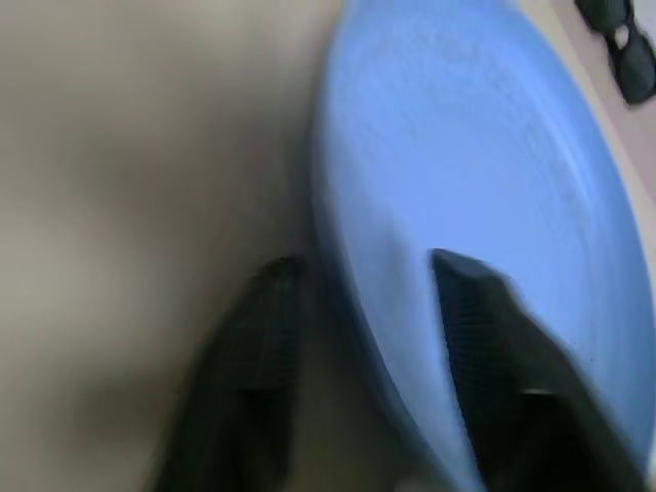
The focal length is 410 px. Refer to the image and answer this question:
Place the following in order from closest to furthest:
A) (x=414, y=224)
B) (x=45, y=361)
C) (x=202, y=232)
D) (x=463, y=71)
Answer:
(x=45, y=361) < (x=202, y=232) < (x=414, y=224) < (x=463, y=71)

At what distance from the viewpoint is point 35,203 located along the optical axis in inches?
2.97

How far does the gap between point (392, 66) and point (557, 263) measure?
0.402 ft

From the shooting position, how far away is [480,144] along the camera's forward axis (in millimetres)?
175

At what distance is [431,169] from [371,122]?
0.102 ft

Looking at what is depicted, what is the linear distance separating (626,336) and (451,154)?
0.418 feet

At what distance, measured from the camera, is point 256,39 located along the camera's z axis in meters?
0.118

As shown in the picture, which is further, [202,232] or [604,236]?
[604,236]

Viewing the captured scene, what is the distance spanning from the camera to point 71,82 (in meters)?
0.085

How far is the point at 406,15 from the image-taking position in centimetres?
15.7

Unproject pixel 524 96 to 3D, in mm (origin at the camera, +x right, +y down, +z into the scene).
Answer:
(100, -74, 200)

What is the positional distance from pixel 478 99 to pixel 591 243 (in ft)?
0.327

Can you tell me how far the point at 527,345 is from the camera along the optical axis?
0.067 meters

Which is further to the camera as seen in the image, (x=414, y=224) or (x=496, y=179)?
(x=496, y=179)

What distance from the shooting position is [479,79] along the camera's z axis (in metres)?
0.181

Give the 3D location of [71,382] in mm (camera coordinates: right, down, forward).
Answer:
(-46, 25, 72)

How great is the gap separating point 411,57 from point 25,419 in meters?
0.158

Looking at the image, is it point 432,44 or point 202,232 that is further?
point 432,44

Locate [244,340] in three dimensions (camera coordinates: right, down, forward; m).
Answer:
(-0.014, 0.017, 0.073)

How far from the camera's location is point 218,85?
4.20 inches

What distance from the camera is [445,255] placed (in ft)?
0.319

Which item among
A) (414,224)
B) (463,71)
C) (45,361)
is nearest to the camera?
(45,361)
